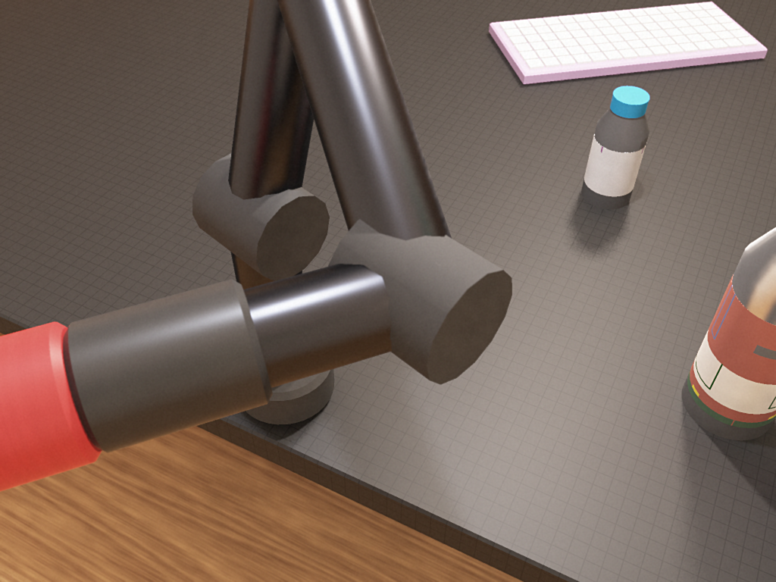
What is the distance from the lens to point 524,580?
479 millimetres

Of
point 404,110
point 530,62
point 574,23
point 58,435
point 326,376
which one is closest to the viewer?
point 58,435

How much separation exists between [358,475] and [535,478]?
117mm

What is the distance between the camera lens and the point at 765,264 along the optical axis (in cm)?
44.0

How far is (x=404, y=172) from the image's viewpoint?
0.313m

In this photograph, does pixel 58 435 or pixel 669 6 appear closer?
pixel 58 435

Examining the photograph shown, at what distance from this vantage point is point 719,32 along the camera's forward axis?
91.4 cm

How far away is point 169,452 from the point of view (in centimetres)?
123.0

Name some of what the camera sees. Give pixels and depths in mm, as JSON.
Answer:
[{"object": "keyboard", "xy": [623, 42], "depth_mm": 895}]

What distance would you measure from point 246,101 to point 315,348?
160mm

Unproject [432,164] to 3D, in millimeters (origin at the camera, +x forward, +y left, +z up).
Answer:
(750, -44, 125)

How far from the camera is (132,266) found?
0.644 m

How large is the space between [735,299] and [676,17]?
1.987ft

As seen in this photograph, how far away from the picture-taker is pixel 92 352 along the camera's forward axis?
10.72 inches

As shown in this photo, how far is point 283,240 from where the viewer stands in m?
0.420

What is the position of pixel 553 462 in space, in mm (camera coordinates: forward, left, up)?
(510, -111, -115)

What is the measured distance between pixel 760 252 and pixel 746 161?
1.170ft

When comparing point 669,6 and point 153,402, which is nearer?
point 153,402
